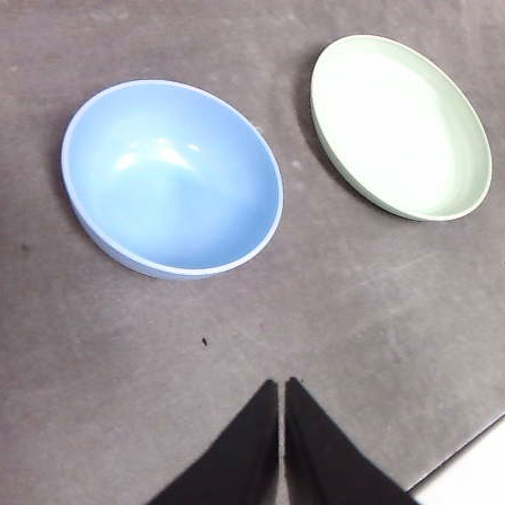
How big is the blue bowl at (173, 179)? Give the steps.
Actual size ≈ 13.6 cm
Edge pixels: (64, 179), (280, 179)
Size in the image = 280 − 64 = 216 px
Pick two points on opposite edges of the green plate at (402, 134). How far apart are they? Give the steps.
Actual size ≈ 20.0 cm
Edge pixels: (322, 53), (475, 207)
Size in the image = √((475 − 322)² + (207 − 53)²) = 217 px
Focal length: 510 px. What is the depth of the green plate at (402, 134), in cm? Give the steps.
Depth = focal length × actual size / size in the image = 510 × 20.0 / 217 = 47.0 cm
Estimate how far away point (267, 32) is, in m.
0.478
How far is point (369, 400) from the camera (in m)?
0.376
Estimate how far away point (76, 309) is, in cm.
31.1
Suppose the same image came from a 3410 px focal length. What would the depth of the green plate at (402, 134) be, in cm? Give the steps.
Depth = focal length × actual size / size in the image = 3410 × 20.0 / 217 = 314.3 cm
